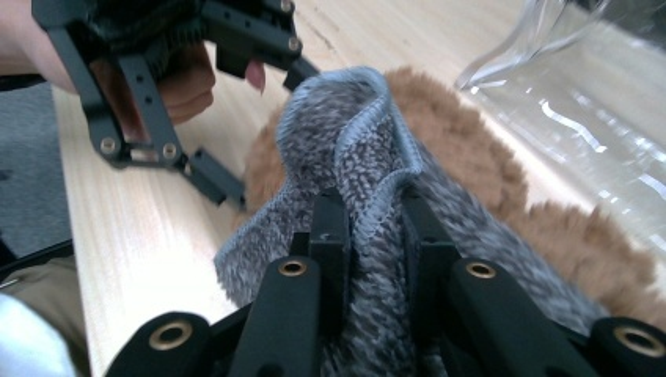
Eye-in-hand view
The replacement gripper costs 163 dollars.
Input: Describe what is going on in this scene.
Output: Black gripper jaws in the foreground are holding a bunched grey cloth over something brown and fluffy on a light wooden table. Another black gripper is at the upper left with a person's hand beside it. A clear plastic container sits at the upper right.
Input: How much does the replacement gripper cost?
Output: 163 dollars
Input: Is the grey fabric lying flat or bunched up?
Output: Bunched up
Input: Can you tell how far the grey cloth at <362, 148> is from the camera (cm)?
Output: 9.9 cm
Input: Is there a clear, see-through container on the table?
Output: Yes, there is.
